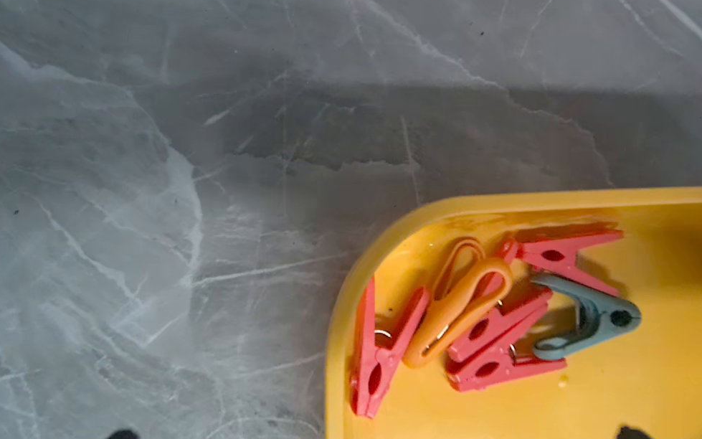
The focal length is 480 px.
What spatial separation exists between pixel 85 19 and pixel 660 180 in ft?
0.924

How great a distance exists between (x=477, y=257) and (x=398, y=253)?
0.113 ft

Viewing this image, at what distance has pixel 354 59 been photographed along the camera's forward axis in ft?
0.711

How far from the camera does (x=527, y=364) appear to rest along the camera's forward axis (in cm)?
21.5

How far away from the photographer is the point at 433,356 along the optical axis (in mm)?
204

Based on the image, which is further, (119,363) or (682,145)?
(682,145)

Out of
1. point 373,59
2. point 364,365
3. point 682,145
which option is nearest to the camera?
point 364,365

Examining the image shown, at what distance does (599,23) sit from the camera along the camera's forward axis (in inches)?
9.43

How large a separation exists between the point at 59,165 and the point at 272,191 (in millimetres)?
82

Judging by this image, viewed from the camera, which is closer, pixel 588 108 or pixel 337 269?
pixel 337 269

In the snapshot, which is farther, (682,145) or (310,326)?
(682,145)

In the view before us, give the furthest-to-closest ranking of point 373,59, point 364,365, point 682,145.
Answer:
point 682,145, point 373,59, point 364,365

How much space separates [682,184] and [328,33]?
0.202 m

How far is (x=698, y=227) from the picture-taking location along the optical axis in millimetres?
232

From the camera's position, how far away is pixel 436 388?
216 mm

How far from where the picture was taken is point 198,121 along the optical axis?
20.5 centimetres

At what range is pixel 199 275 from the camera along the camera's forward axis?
20.5cm

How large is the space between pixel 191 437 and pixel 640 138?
25.1 cm

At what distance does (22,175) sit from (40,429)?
0.295 ft

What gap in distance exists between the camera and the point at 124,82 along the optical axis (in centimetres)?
20.1

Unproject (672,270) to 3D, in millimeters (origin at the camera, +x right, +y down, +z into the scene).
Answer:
(166, 25, 237)

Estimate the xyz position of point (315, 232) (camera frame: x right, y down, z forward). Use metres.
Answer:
(-0.015, 0.005, 0.213)

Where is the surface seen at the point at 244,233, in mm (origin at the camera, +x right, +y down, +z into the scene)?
(-44, 5, 208)
